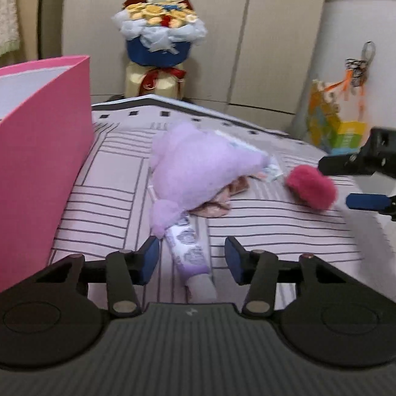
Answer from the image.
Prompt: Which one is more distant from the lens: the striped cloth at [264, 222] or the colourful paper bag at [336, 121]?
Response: The colourful paper bag is further.

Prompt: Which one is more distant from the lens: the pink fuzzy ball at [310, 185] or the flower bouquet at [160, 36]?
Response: The flower bouquet is further.

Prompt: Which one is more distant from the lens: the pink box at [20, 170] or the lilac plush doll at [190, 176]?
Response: The lilac plush doll is further.

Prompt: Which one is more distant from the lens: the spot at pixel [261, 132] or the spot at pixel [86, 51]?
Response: The spot at pixel [86, 51] is further.

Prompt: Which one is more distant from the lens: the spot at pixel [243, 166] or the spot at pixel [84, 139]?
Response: The spot at pixel [84, 139] is further.

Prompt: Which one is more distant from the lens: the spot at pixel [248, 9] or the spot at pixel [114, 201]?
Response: The spot at pixel [248, 9] is further.

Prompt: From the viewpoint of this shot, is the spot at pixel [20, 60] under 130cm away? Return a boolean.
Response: true

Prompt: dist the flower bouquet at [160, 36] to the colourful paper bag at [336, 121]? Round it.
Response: I'd say 53cm.

